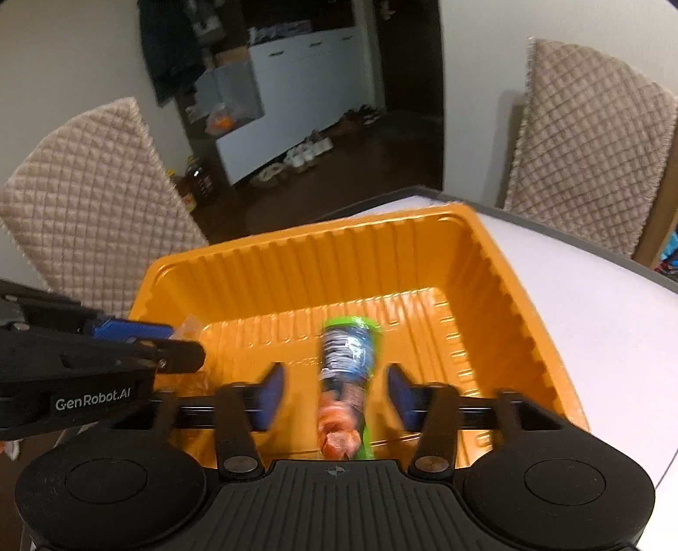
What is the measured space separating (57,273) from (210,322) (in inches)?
24.13

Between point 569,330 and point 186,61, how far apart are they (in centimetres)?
205.7

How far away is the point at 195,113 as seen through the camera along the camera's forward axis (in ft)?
5.863

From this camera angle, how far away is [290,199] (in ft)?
6.160

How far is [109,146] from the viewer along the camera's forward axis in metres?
0.561

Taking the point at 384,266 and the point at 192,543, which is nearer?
the point at 192,543

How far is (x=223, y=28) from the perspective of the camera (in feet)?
4.937

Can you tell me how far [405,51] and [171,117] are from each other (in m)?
1.923

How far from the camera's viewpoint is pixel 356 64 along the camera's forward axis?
7.734ft

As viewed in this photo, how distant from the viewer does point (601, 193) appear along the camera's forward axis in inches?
25.44

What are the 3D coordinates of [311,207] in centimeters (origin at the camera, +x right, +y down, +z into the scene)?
(-15.2, -37.5, 177.2)

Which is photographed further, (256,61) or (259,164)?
(259,164)

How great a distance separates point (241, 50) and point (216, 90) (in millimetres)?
338

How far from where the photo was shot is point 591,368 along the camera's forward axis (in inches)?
7.36

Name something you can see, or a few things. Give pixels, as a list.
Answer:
- green-topped snack packet [347, 361]

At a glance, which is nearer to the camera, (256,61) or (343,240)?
(343,240)

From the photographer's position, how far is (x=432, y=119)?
8.300 ft

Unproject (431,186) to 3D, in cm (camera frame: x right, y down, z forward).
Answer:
(52.7, -50.9, 176.0)
